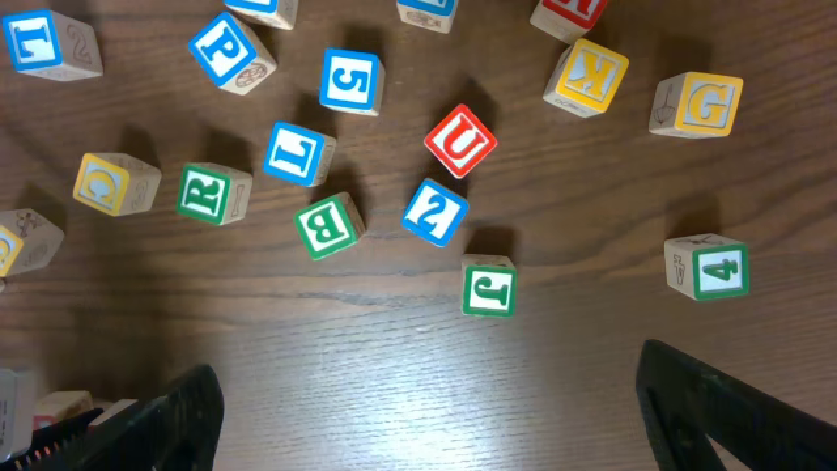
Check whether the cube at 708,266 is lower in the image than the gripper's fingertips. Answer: No.
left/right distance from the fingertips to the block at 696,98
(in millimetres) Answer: Right 149 millimetres.
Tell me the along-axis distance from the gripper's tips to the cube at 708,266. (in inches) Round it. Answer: About 5 inches.
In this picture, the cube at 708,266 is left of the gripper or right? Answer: Right.
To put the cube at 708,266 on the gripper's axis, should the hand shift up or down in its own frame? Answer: Down.
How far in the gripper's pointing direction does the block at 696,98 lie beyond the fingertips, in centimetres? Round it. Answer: About 16 centimetres.
